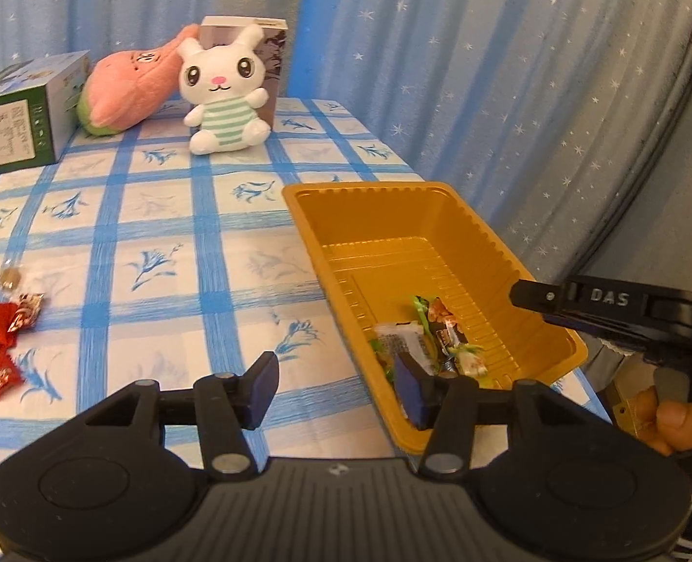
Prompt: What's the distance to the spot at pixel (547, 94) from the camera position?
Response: 78.4 cm

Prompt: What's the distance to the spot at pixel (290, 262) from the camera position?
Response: 37.3 cm

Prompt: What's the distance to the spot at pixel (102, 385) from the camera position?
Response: 23.0 cm

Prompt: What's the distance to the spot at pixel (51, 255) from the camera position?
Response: 29.2 cm

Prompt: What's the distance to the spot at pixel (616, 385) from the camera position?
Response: 106.7 cm

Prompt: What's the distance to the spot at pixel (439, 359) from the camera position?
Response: 30.9 cm

